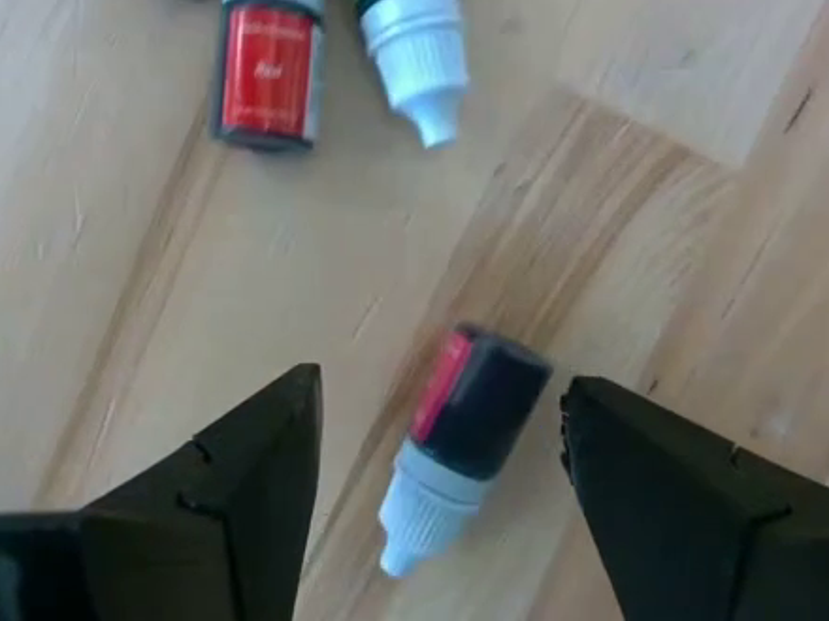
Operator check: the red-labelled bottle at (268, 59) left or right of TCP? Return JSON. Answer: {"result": "left"}
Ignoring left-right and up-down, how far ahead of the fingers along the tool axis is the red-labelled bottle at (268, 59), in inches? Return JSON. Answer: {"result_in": 0.5}
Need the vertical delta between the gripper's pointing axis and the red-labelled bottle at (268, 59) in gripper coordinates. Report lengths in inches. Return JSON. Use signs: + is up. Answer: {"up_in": 2.2}
